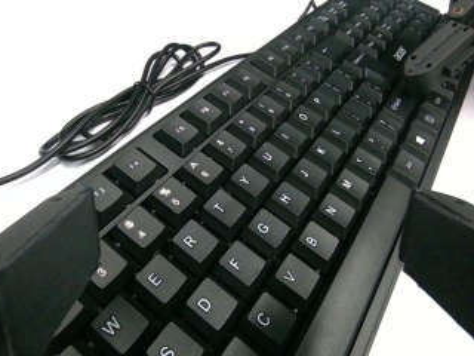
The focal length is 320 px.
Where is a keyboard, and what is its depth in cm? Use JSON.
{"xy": [252, 196], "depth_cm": 13.9}
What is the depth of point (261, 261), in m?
0.122
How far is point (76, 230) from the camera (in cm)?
7.7
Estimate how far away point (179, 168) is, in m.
0.142
